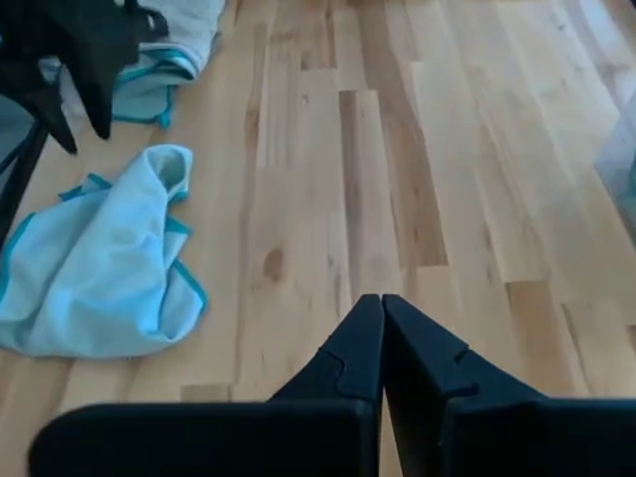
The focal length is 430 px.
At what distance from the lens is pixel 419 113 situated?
1.550 ft

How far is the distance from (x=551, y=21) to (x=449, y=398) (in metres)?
0.648

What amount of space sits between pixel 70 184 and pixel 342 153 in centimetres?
27.6

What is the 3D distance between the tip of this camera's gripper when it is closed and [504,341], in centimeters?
27.3

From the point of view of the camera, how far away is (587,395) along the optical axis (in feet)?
1.023

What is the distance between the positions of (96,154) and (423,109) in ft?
1.167

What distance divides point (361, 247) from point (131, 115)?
0.298 m

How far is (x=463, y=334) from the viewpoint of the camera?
34.2 centimetres

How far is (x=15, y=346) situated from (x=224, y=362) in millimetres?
165

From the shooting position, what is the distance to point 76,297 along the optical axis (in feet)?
1.137

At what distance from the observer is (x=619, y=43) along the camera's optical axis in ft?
1.702

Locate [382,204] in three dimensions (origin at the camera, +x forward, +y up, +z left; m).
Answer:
(0.412, 0.032, -0.063)

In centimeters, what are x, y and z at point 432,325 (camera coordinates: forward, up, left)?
(8.6, -1.8, -2.3)

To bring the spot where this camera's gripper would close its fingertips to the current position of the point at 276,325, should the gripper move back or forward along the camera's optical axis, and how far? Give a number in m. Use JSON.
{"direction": "forward", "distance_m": 0.249}

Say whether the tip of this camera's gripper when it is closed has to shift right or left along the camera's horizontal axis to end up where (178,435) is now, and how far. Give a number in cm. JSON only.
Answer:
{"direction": "left", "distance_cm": 2.9}

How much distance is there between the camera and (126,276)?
0.361m

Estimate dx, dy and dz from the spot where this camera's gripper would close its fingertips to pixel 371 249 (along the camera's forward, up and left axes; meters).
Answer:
(0.279, 0.009, -0.032)

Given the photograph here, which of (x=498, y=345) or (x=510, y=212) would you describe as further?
(x=510, y=212)

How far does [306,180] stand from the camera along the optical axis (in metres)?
0.432

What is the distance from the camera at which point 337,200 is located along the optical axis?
0.418 meters

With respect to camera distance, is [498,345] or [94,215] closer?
[498,345]

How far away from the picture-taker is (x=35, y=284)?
35.2 centimetres

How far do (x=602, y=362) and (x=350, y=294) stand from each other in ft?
0.680

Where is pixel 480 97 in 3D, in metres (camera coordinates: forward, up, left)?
(0.481, 0.162, -0.187)

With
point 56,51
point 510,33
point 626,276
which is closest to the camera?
point 56,51

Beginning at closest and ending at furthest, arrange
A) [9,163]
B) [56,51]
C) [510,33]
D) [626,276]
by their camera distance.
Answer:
[56,51] < [626,276] < [9,163] < [510,33]

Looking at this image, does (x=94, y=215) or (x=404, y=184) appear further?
(x=404, y=184)
